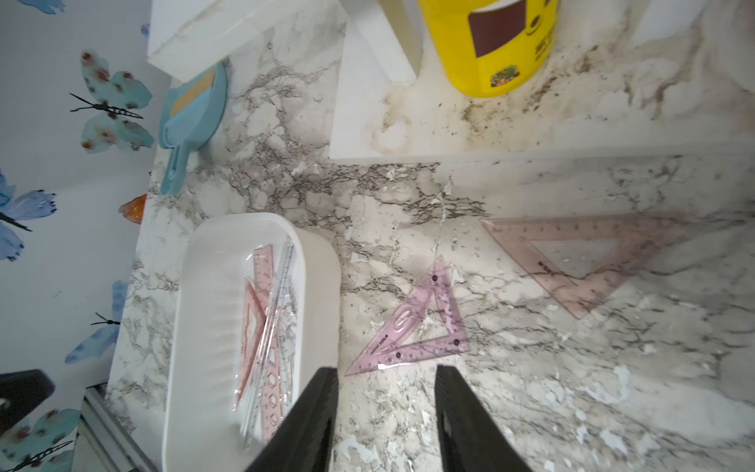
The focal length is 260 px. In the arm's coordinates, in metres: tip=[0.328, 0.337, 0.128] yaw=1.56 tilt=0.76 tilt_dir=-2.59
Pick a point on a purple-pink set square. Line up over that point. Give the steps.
Purple-pink set square: pixel (412, 327)
Where the gripper would land: (452, 331)
Offset right in the picture ≈ -0.032 m
Offset up in the picture ≈ 0.001 m
Picture right, in the arm's axes = (cos(yaw), sin(yaw)) = (cos(1.56), sin(1.56)) = (0.011, 1.000)
Picture up, in the arm's axes = (-sin(yaw), cos(yaw)) = (-1.000, 0.011)
Move = offset right · picture right + offset up · picture up = -0.032 · (0.011, 1.000) + 0.001 · (-1.000, 0.011) = (-0.001, -0.032) m
New position = tip + move = (0.328, 0.337) + (-0.001, -0.032) = (0.327, 0.305) m
Distance to move = √((-0.001)² + (-0.032)²) = 0.032 m
Lined up to begin with (within 0.02 m)? 0.032 ≥ 0.02, so no
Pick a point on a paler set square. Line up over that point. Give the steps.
Paler set square: pixel (572, 262)
Where the gripper would land: (452, 331)
Offset right in the picture ≈ 0.079 m
Offset up in the picture ≈ 0.048 m
Picture right, in the arm's axes = (cos(yaw), sin(yaw)) = (cos(1.56), sin(1.56)) = (0.011, 1.000)
Picture up, in the arm's axes = (-sin(yaw), cos(yaw)) = (-1.000, 0.011)
Move = offset right · picture right + offset up · picture up = 0.079 · (0.011, 1.000) + 0.048 · (-1.000, 0.011) = (-0.047, 0.080) m
New position = tip + move = (0.328, 0.337) + (-0.047, 0.080) = (0.281, 0.417) m
Distance to move = √((-0.047)² + 0.080²) = 0.093 m
Lined up to begin with (within 0.02 m)? 0.093 ≥ 0.02, so no
